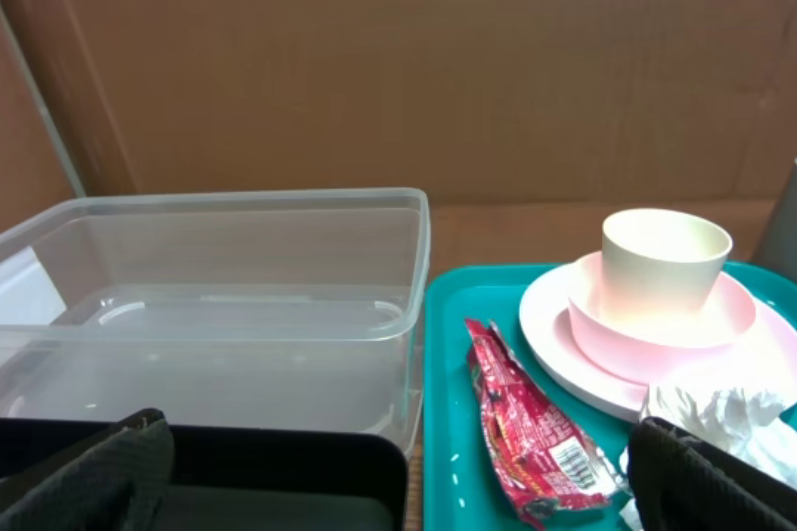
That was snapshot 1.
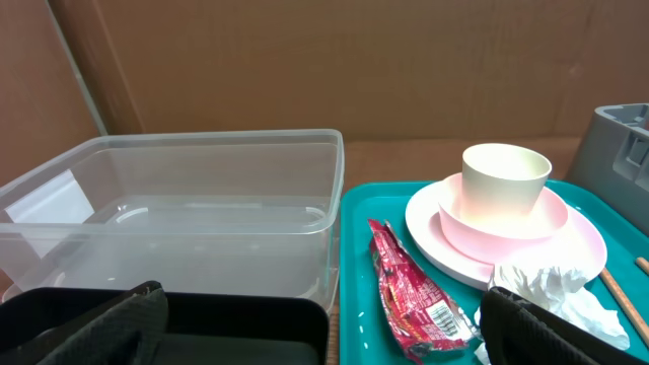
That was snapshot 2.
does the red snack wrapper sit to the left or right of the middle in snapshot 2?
Right.

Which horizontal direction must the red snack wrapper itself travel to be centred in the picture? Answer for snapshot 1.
Left.

